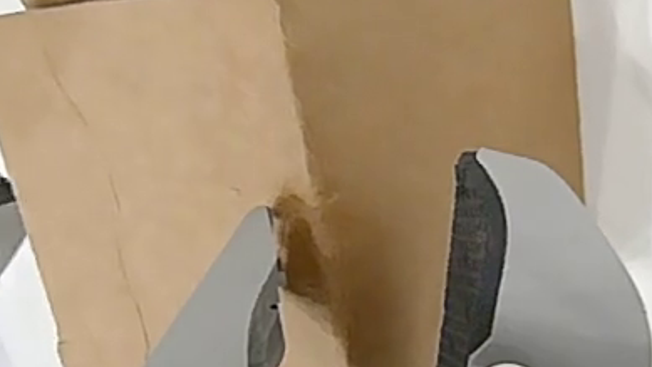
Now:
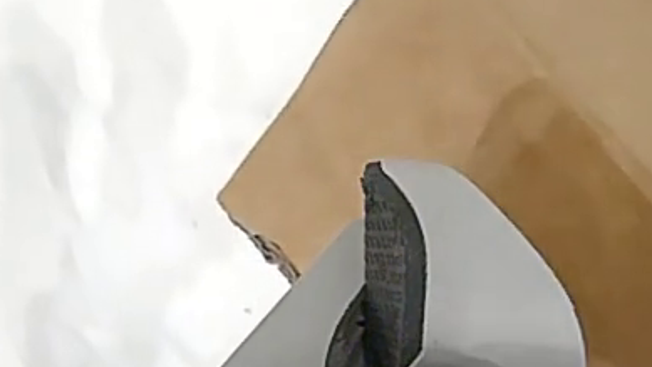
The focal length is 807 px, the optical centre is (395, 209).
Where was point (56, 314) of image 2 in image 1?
hidden
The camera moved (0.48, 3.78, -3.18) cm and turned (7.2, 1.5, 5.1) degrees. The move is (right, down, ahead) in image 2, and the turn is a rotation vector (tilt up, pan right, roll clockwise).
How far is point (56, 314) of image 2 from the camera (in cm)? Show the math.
Match in image 1: hidden, so can't triangulate
Depth by eye ≈ 43.9 cm
